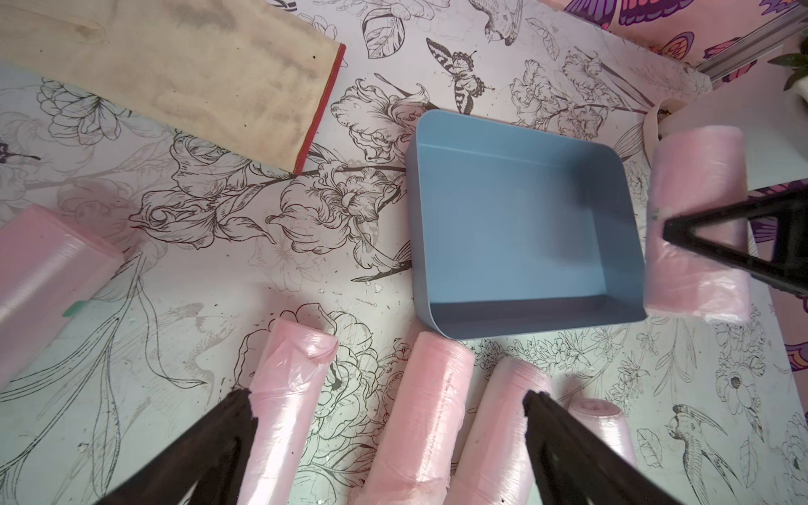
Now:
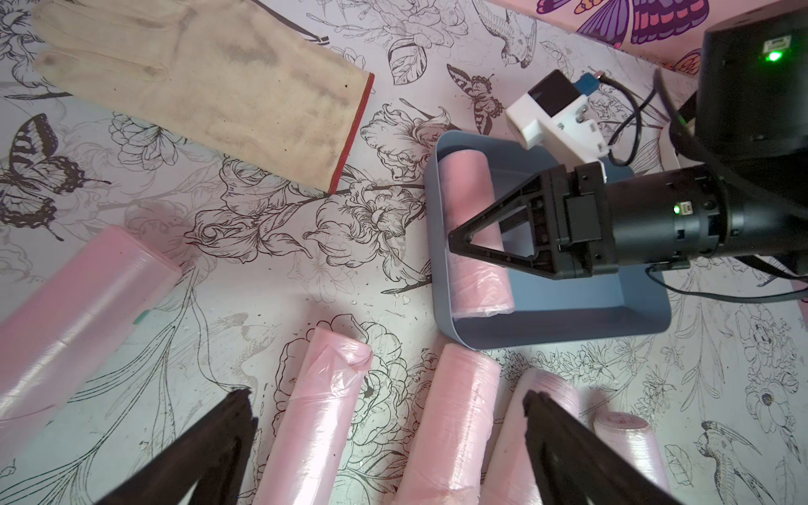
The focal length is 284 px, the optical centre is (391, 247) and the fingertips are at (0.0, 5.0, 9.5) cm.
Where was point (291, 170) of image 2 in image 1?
[251, 148]
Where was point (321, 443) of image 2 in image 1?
[278, 441]
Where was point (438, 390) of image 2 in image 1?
[410, 381]
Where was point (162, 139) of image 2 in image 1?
[102, 111]
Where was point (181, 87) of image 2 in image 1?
[121, 52]
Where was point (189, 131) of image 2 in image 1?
[133, 102]
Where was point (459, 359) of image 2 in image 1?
[432, 348]
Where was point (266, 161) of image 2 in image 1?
[222, 137]
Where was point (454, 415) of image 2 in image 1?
[424, 406]
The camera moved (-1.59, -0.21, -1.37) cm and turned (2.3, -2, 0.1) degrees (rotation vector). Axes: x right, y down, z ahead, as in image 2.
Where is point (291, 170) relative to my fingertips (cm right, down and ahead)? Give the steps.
In image 1: (251, 148)
Lens distortion: small
Without the rotation = (251, 148) rotated by (-2.3, 2, -0.1) degrees = (265, 162)
Shift in x = 265 − 291 = -26 px
Pixels from centre = 265 − 391 = -126 px
Depth = (focal length × move right − pixels from centre × move ahead) ÷ shift = (284 × (-1.59) − (-126) × (-1.37)) ÷ (-26) = (-451.56 − 172.62) ÷ (-26) = -624.18 ÷ (-26) = 24.0 cm
Right of the camera ≈ -8.4 cm
Down from the camera ≈ -6.1 cm
Offset = (right, down, depth) − fingertips = (-8.4, -6.1, 24.0) − (0.0, 5.0, 9.5) = (-8.4, -11.1, 14.5) cm
If I closed now, would that point be between the fingertips? no
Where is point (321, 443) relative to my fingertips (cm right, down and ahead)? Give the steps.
In image 1: (278, 441)
Lens distortion: small
Without the rotation = (278, 441) rotated by (-2.3, 2, -0.1) degrees = (287, 456)
Shift in x = 287 − 321 = -34 px
Pixels from centre = 287 − 391 = -104 px
Depth = (focal length × move right − pixels from centre × move ahead) ÷ shift = (284 × (-1.59) − (-104) × (-1.37)) ÷ (-34) = (-451.56 − 142.48) ÷ (-34) = -594.04 ÷ (-34) = 17.5 cm
Right of the camera ≈ -4.3 cm
Down from the camera ≈ 11.3 cm
Offset = (right, down, depth) − fingertips = (-4.3, 11.3, 17.5) − (0.0, 5.0, 9.5) = (-4.3, 6.3, 8.0) cm
If I closed now, would that point be between the fingertips? no
